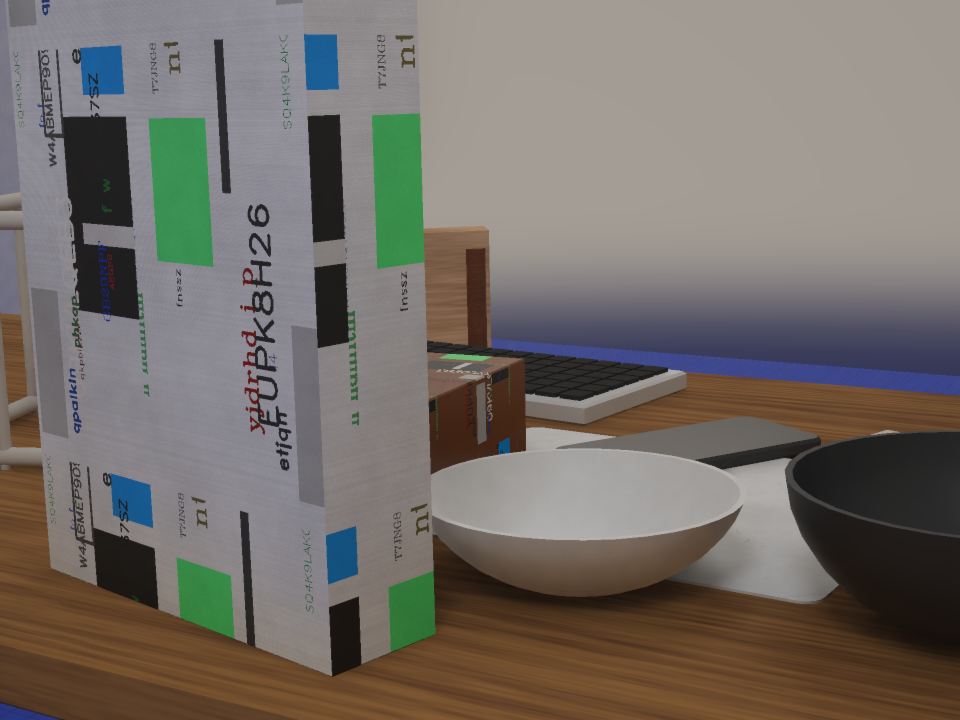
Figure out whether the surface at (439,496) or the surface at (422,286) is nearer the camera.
The surface at (422,286)

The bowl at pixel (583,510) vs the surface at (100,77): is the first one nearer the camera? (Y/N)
N

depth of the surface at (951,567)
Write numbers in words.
Fifty centimetres

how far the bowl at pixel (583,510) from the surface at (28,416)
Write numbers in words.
Forty-six centimetres

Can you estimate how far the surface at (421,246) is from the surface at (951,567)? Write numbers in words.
Twenty-two centimetres

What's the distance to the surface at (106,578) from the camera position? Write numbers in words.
Sixty-three centimetres

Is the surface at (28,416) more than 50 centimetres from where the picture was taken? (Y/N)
Y

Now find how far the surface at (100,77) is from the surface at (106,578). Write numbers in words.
Twenty-one centimetres

